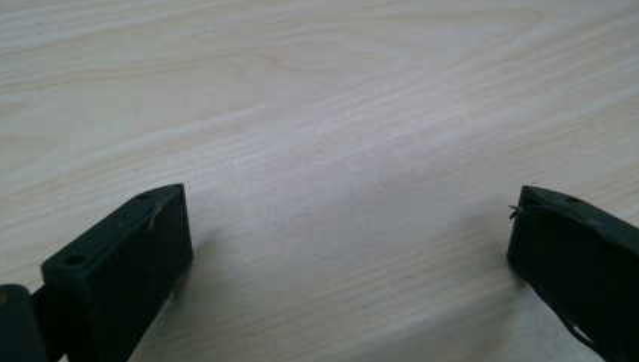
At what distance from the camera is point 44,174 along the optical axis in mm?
112

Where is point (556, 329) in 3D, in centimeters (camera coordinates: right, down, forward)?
(6.5, 4.1, 9.0)

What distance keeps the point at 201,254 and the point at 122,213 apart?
3.5cm

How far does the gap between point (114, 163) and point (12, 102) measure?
53 mm

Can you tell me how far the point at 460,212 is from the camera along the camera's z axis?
10.5 centimetres

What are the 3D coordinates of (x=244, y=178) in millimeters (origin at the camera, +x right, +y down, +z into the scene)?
(-25, -1, 111)

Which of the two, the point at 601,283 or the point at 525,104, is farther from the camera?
the point at 525,104

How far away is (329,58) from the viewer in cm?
13.2

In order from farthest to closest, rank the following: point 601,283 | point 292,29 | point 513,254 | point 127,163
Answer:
point 292,29, point 127,163, point 513,254, point 601,283

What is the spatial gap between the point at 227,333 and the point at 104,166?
0.07 m

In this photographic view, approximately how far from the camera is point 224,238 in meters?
0.10

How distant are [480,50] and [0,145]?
7.24 inches

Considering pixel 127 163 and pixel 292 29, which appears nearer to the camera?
pixel 127 163

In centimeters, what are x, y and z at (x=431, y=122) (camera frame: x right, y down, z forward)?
(4.0, -2.1, 11.9)

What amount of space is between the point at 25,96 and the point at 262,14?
0.10 m

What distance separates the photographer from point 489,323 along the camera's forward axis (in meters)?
0.09

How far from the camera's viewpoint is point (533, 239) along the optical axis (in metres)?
0.08

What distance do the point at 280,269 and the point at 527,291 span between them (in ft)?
0.24

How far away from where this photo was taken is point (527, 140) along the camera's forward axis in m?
0.12

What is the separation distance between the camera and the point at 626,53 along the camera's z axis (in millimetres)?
132

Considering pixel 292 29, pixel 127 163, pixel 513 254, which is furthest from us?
pixel 292 29

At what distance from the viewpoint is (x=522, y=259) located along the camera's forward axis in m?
0.08

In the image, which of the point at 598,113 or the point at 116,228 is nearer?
the point at 116,228
